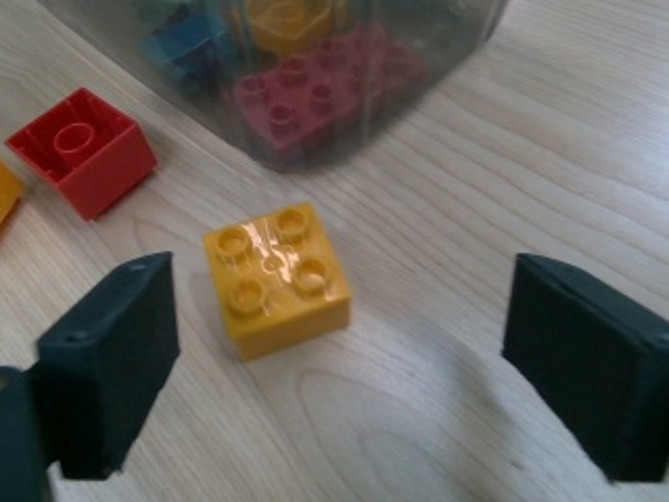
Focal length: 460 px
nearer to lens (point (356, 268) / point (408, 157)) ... point (356, 268)
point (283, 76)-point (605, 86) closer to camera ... point (283, 76)
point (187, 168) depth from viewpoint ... 6.2 inches
